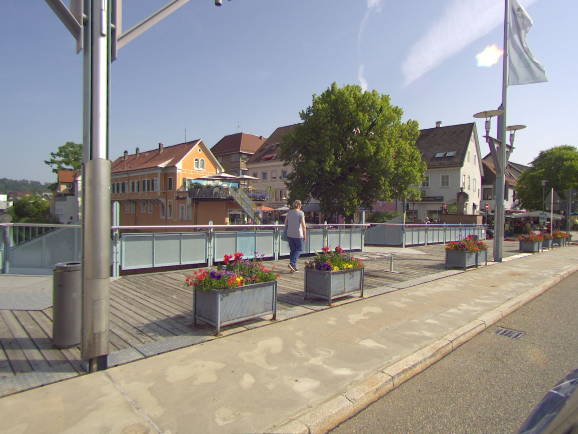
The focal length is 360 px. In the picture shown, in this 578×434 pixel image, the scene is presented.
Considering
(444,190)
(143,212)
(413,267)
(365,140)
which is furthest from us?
(143,212)

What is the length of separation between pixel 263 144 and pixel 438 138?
105 feet

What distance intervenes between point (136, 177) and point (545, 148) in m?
54.2

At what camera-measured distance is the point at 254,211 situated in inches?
1526

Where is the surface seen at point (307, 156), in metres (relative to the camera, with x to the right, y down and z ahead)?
(1.54, -5.06, 30.96)

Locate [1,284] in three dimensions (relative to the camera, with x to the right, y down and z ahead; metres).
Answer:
(-4.99, 1.13, 6.03)

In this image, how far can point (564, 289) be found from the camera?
7.94 m

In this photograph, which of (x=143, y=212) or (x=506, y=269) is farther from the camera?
(x=143, y=212)

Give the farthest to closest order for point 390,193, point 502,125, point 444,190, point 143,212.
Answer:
point 143,212 > point 444,190 > point 390,193 > point 502,125

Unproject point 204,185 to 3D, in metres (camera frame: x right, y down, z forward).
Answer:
(-11.26, -4.02, 47.16)

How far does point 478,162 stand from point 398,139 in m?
24.2

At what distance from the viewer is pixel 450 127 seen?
155 ft

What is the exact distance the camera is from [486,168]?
175 feet

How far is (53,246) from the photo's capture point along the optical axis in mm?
7079

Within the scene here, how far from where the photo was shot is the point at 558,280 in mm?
8821

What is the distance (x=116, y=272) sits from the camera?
713cm

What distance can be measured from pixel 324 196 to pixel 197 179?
22671 mm

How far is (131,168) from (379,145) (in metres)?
40.9

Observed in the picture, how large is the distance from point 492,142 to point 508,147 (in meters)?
1.04

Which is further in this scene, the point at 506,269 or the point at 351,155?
the point at 351,155

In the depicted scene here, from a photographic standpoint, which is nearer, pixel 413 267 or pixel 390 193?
pixel 413 267

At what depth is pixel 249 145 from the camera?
7806 centimetres

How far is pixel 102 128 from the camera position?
301 centimetres
